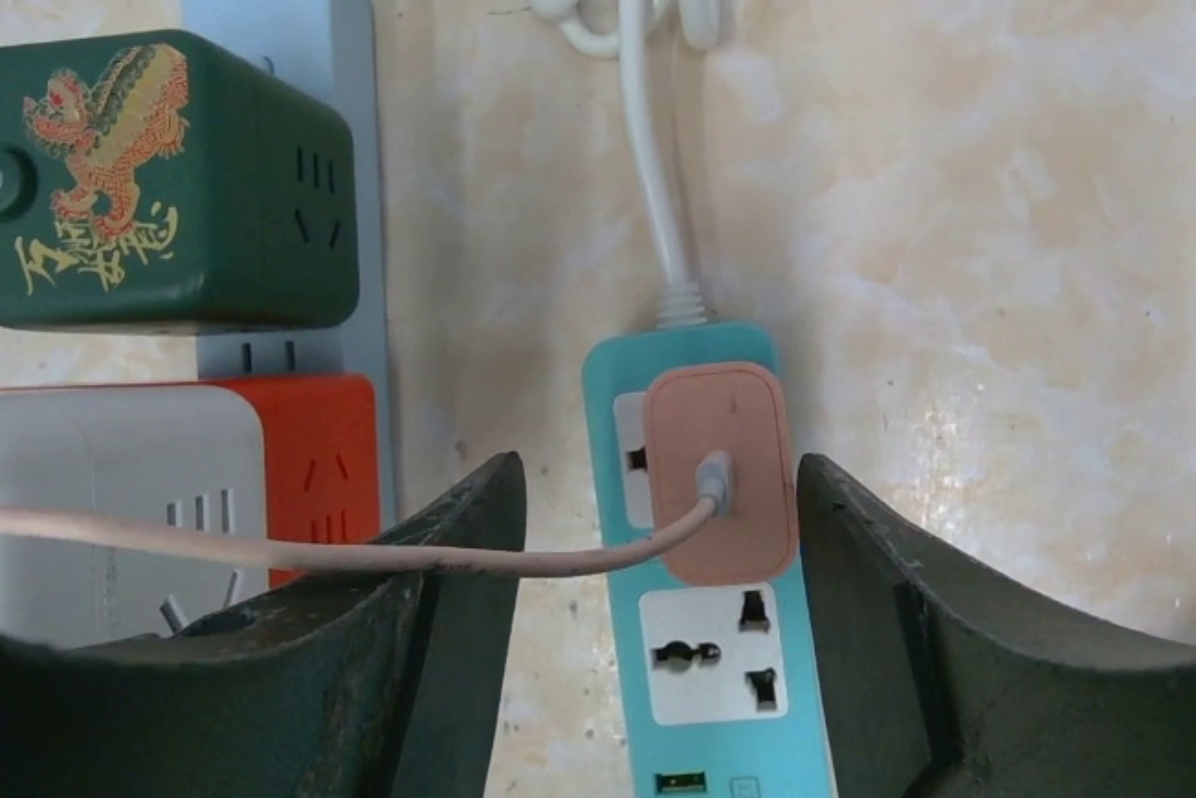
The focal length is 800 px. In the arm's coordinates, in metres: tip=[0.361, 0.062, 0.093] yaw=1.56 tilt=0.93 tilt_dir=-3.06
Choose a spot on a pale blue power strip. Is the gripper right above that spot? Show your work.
Pale blue power strip: at (760, 758)
Going straight down, the gripper lands at: (666, 471)
Error right in the image: about 0.017 m
Error up in the image: about -0.074 m
Image right, in the arm's axes = (cos(yaw), sin(yaw)) = (cos(1.56), sin(1.56)) = (0.011, 1.000)
Image up, in the arm's axes = (-sin(yaw), cos(yaw)) = (-1.000, 0.011)
Move = error right * image right + error up * image up = 0.017 * (0.011, 1.000) + (-0.074) * (-1.000, 0.011) = (0.074, 0.016) m
New position = tip + move = (0.361, 0.062) + (0.074, 0.016) = (0.435, 0.078) m
Distance to move = sqrt(0.074^2 + 0.016^2) = 0.076 m
Lined up (within 0.02 m)? 0.076 >= 0.02, so no
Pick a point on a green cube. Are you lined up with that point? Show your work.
Green cube: at (155, 167)
Going straight down, the gripper lands at: (666, 471)
Error right in the image: about -0.097 m
Error up in the image: about 0.058 m
Image right, in the arm's axes = (cos(yaw), sin(yaw)) = (cos(1.56), sin(1.56)) = (0.011, 1.000)
Image up, in the arm's axes = (-sin(yaw), cos(yaw)) = (-1.000, 0.011)
Move = error right * image right + error up * image up = -0.097 * (0.011, 1.000) + 0.058 * (-1.000, 0.011) = (-0.059, -0.096) m
New position = tip + move = (0.361, 0.062) + (-0.059, -0.096) = (0.302, -0.034) m
Distance to move = sqrt((-0.059)^2 + (-0.096)^2) = 0.113 m
Lined up (within 0.02 m)? 0.113 >= 0.02, so no
